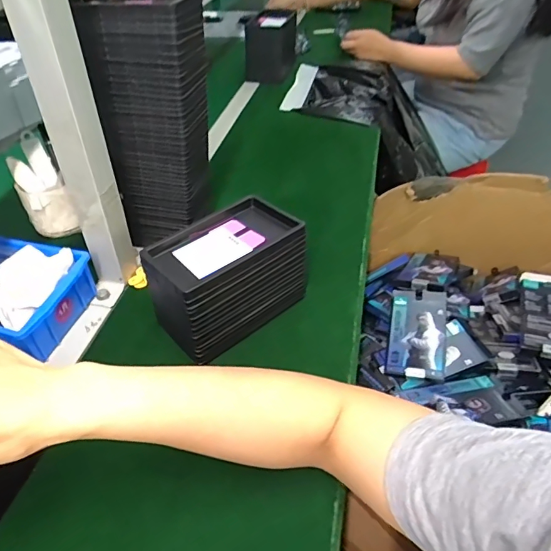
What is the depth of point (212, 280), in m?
0.462
